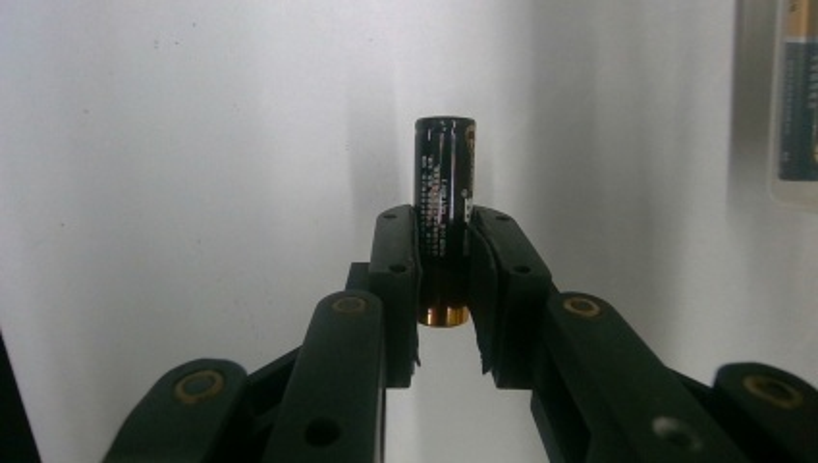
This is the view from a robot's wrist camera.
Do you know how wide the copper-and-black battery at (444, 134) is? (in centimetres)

1.2 cm

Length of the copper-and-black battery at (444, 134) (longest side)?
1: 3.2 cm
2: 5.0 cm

2

